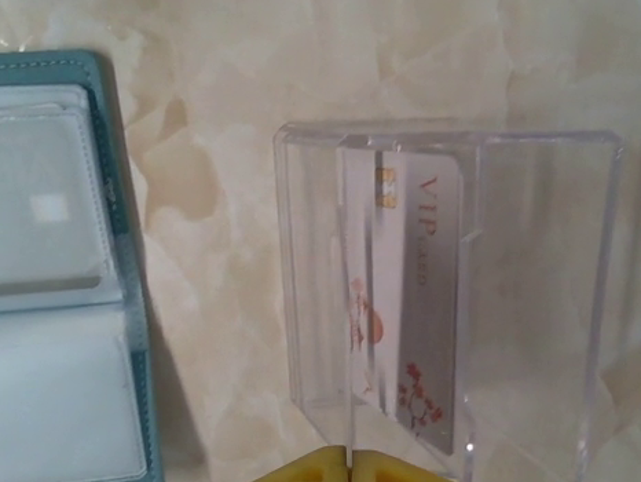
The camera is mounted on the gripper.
Prompt: What is the true 3D distance from the surface at [260, 339] to the surface at [440, 362]?
1: 11.3 cm
2: 5.4 cm
3: 7.8 cm
4: 16.4 cm
Response: 3

Prompt: Along the viewing direction, how far away is the surface at [186, 132]?
1: 3.7 cm
2: 6.3 cm
3: 18.1 cm
4: 10.7 cm
Response: 3

Prompt: how far between the surface at [28, 204] and the surface at [55, 258]
(Unit: centimetres)
Response: 1.9 cm

